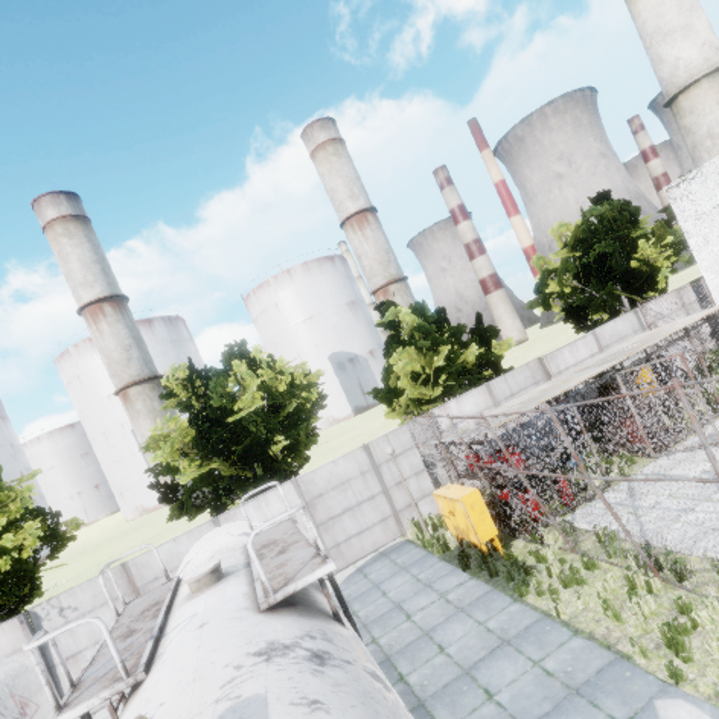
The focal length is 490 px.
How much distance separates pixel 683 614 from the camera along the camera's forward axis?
7951mm

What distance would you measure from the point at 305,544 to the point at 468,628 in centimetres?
555

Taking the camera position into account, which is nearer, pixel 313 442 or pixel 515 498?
pixel 515 498

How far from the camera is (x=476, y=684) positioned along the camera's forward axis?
28.1 ft

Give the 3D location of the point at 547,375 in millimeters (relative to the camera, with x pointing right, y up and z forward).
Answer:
(8109, -743, 20735)

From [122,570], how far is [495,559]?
11.9 meters

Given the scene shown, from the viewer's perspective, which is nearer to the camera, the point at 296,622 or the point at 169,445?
the point at 296,622

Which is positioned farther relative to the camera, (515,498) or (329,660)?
(515,498)

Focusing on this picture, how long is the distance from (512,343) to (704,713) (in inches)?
629

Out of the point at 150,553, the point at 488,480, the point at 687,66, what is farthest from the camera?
the point at 687,66

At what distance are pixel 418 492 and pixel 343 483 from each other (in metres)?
2.98

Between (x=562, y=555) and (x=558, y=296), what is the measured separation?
18173 mm

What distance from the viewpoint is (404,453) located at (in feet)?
60.5

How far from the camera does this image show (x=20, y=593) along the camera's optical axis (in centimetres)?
1629

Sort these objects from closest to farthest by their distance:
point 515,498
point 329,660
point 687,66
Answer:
point 329,660 → point 515,498 → point 687,66

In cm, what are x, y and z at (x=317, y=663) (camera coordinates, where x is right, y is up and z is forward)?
(-37, -273, 425)

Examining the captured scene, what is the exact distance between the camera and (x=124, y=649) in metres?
6.09

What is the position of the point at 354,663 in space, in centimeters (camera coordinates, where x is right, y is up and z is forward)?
(-5, -294, 458)

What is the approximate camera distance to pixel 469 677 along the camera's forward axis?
885 centimetres

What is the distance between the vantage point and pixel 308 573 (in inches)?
229

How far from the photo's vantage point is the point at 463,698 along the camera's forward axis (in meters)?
8.38

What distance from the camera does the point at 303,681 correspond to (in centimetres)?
385

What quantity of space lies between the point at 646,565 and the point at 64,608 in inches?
647
